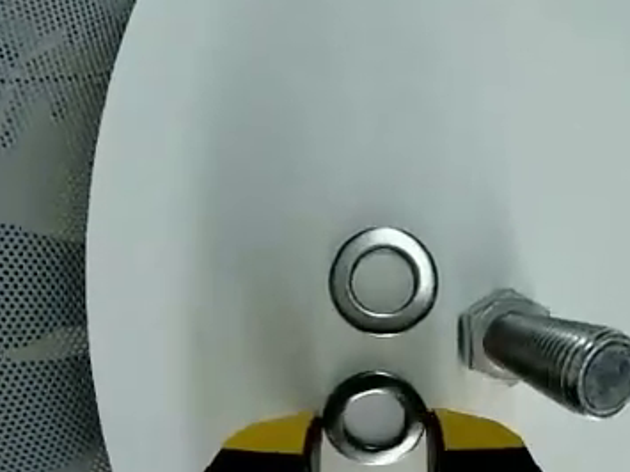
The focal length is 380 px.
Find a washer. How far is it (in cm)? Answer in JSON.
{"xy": [378, 322], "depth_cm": 12.7}
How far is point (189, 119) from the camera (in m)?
0.138
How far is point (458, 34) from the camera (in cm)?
13.8
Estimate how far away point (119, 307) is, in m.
0.132
